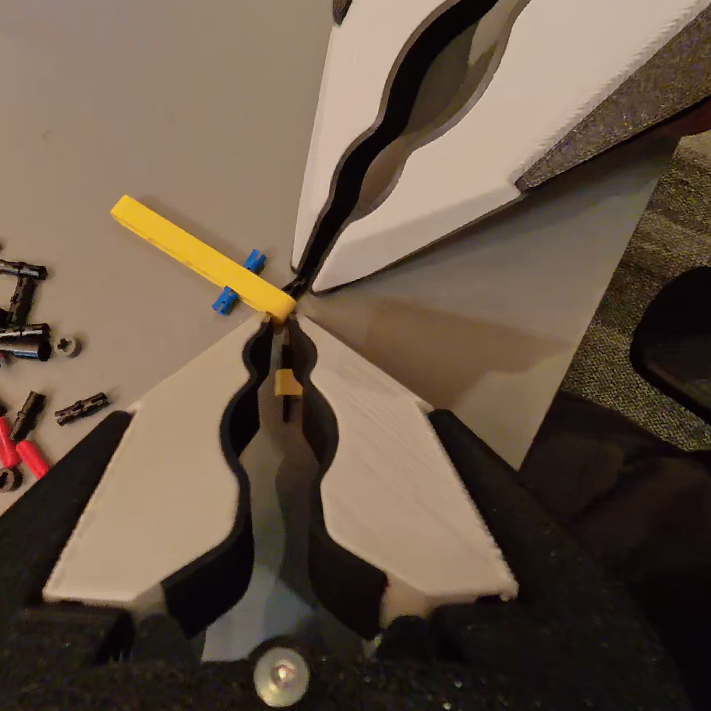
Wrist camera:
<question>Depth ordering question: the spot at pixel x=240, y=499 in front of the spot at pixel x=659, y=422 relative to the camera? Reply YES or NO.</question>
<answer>YES</answer>
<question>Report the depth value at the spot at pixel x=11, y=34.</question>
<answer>17.7 cm</answer>
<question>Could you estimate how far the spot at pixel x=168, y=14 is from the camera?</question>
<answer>18.3 cm</answer>
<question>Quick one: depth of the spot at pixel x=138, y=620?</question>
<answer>5.8 cm</answer>
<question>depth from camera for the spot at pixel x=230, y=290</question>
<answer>15.1 cm</answer>
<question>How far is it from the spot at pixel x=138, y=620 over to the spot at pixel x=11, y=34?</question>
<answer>22.8 cm</answer>
